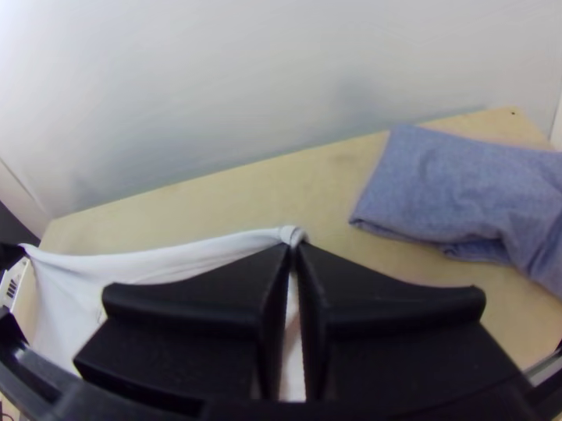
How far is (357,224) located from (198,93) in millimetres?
373

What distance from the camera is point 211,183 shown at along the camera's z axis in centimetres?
42.2

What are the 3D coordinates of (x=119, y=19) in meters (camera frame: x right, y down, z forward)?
(-0.301, -0.328, 0.321)

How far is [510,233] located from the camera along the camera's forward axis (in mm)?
166

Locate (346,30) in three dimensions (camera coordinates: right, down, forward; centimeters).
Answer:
(10.3, -28.4, 34.5)

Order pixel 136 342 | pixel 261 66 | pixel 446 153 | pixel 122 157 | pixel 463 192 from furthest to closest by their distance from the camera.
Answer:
pixel 122 157
pixel 261 66
pixel 446 153
pixel 463 192
pixel 136 342

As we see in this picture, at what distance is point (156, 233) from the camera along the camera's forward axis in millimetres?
396

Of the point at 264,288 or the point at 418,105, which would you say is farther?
the point at 418,105

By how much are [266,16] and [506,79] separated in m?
0.499

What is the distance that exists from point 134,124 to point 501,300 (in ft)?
2.221

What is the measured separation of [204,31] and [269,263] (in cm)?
43.3

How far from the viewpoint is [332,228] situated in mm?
293

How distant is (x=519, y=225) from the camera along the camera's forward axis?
0.164 m

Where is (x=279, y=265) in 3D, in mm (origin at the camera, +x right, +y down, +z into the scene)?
(-1, 16, 75)

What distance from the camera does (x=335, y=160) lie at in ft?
1.169

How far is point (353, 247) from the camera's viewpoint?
27.0 cm

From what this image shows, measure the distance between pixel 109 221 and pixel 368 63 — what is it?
58.0 centimetres

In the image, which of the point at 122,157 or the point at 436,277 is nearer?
the point at 436,277

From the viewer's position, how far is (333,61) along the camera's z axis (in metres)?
0.391

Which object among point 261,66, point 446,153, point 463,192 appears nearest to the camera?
point 463,192

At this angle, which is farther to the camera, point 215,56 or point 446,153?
point 215,56

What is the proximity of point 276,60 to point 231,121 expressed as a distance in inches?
6.07

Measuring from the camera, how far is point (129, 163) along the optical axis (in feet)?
1.958
